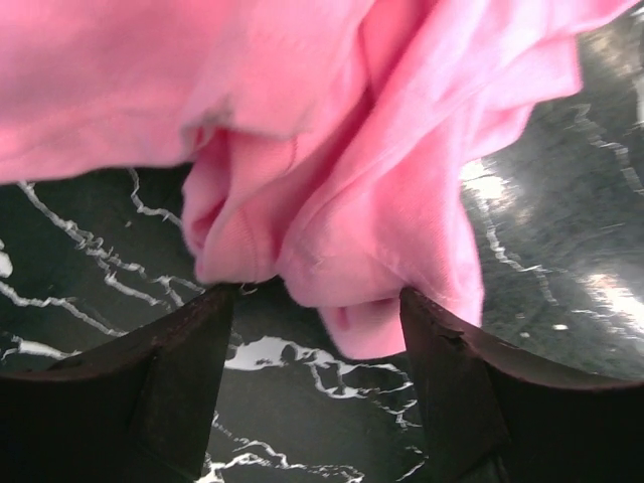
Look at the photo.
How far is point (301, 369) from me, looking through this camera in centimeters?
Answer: About 17 cm
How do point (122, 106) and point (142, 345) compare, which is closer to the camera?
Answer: Point (142, 345)
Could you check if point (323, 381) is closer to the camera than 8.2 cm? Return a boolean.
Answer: False
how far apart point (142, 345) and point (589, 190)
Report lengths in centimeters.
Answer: About 16 cm
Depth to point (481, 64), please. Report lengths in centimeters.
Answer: About 10 cm
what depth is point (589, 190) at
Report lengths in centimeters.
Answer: About 15 cm
